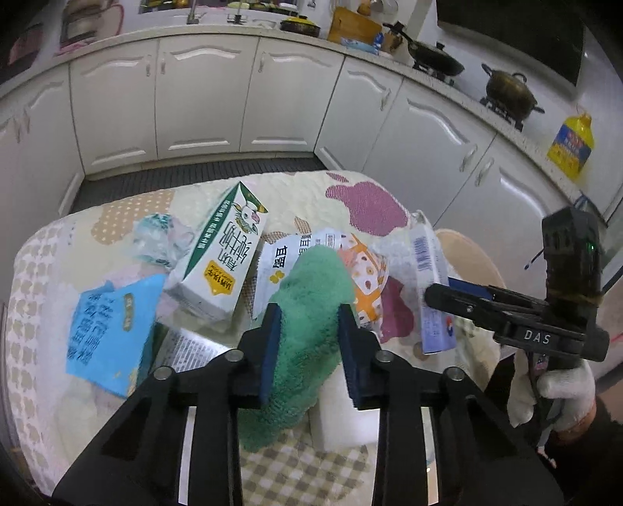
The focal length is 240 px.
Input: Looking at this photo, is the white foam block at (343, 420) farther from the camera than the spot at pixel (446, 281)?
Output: No
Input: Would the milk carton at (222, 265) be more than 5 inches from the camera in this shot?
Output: Yes
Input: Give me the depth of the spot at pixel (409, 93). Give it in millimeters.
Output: It's about 711 millimeters away.
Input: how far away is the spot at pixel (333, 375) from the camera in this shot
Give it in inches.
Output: Roughly 6 inches.
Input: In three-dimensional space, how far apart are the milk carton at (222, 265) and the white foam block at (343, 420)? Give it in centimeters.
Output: Somewhere around 14 centimeters.
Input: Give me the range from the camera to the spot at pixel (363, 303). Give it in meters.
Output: Roughly 0.19 meters.
